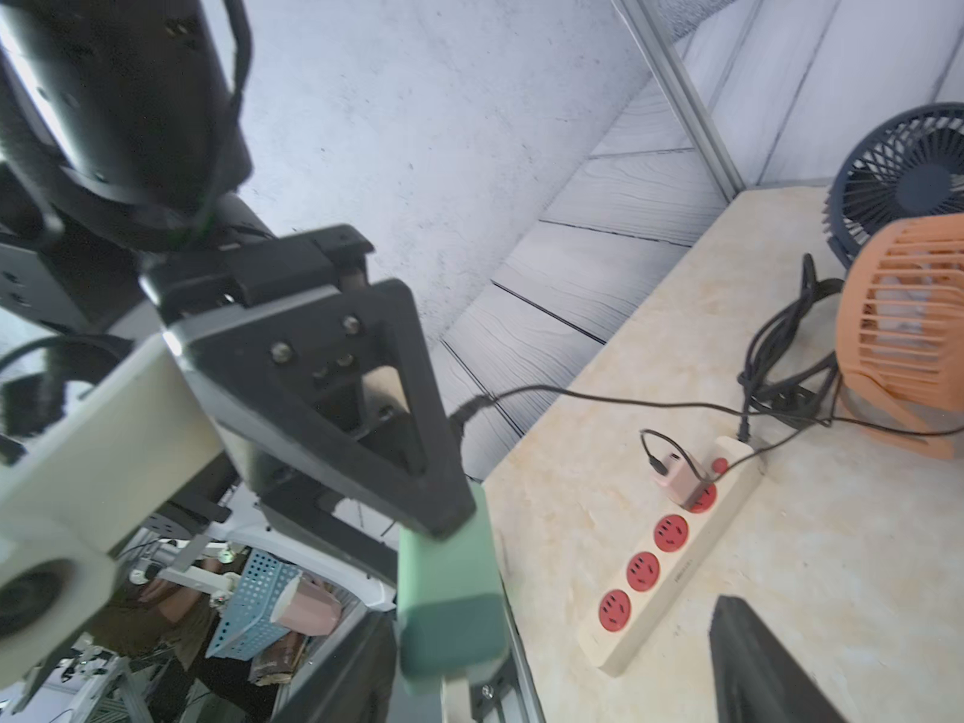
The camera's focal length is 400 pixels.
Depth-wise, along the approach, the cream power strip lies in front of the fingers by 21.0 cm.
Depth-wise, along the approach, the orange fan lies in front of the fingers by 18.8 cm.
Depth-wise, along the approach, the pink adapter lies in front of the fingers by 24.5 cm.
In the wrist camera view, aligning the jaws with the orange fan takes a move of 25.7 cm right and 0.9 cm up.
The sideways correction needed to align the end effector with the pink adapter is 13.7 cm right.
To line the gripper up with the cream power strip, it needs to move 13.2 cm right.
